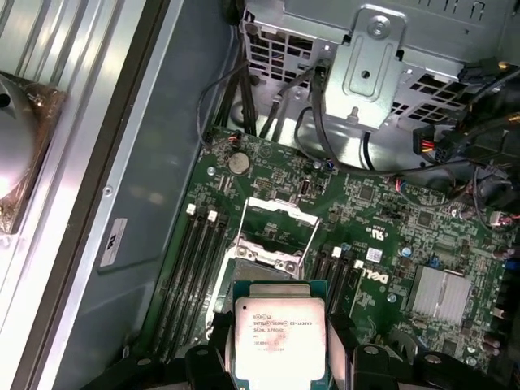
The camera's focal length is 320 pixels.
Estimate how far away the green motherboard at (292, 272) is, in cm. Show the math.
Physical size ≈ 30.0 cm
Edges: (172, 236), (486, 332)
Size in the image = √((486 − 172)² + (332 − 236)²) = 328 px
Distance from the camera = focal length × physical size / size in the image = 320 × 30.0 / 328 = 29.3 cm
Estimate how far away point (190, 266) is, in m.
0.300
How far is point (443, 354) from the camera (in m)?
0.103
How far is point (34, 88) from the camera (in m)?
0.336
